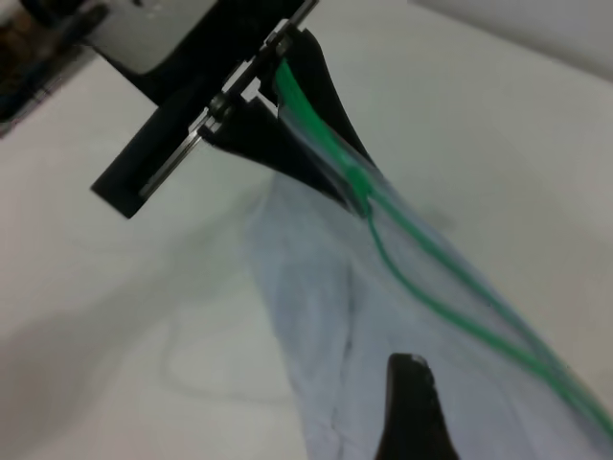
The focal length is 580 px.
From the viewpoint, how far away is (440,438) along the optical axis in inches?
3.65

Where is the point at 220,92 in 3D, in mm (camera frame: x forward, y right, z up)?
(230, -32, 56)

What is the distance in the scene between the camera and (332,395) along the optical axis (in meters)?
0.396

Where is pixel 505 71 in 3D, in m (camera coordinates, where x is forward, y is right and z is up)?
(0.495, 0.172, 0.138)

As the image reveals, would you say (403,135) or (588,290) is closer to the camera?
(588,290)

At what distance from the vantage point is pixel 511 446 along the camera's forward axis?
347 mm

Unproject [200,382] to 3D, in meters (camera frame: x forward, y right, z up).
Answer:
(0.435, -0.075, -0.110)

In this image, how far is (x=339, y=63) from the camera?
56.6 cm

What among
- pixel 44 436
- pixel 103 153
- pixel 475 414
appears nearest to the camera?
pixel 475 414

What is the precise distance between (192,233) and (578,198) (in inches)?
11.99

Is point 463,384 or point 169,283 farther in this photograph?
point 169,283

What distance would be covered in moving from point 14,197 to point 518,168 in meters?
0.493

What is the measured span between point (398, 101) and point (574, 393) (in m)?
0.281

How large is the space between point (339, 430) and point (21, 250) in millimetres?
366

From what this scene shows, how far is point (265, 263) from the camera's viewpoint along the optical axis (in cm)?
46.8

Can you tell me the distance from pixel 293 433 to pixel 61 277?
271 millimetres

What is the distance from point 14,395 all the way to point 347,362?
0.281 meters

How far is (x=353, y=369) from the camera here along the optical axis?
15.77 inches

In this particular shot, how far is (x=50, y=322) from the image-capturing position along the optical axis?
1.671 ft

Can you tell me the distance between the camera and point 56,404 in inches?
18.32

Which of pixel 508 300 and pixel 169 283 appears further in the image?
pixel 169 283

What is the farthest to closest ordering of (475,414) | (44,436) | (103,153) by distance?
1. (103,153)
2. (44,436)
3. (475,414)

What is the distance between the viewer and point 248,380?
16.62 inches
